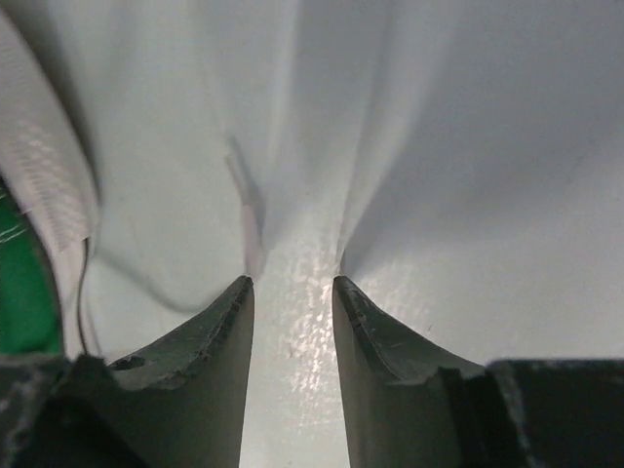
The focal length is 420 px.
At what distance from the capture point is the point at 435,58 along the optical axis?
10.2 cm

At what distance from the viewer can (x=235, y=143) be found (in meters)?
0.132

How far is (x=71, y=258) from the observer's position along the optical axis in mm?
161

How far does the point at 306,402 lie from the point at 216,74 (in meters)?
0.159

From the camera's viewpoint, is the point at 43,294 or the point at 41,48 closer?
the point at 41,48

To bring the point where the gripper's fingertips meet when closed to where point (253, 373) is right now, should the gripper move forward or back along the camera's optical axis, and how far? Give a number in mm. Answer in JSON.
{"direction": "forward", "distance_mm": 58}

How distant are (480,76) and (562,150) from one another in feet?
0.092

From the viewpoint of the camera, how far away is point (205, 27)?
0.370 ft

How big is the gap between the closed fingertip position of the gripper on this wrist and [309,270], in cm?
1.0

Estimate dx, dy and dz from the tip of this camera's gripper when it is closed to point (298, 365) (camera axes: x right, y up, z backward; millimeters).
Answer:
(1, -42, -43)

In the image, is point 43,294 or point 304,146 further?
point 43,294

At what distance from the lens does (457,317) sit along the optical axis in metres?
0.148

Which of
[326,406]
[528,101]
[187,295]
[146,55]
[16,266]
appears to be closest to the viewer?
[528,101]

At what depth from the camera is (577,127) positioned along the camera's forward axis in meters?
0.103

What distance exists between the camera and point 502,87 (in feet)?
0.335

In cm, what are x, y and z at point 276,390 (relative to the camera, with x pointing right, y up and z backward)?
(-1.8, -7.9, -21.1)

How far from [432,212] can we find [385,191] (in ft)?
0.050

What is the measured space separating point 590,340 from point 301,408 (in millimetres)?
133

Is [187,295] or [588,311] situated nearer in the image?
[588,311]

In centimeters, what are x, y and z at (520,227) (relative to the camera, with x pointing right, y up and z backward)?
(5.9, 0.2, -12.2)

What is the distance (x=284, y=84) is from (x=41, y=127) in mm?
76

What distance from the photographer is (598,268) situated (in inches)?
4.83

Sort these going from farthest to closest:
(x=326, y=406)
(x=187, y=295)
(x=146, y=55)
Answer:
(x=326, y=406), (x=187, y=295), (x=146, y=55)

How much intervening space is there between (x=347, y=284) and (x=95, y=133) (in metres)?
0.103

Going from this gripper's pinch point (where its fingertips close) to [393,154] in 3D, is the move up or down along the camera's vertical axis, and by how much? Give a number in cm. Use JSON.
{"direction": "up", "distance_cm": 4.0}

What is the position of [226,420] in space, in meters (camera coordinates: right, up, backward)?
(-0.019, -0.041, -0.091)

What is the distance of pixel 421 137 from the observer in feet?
0.376
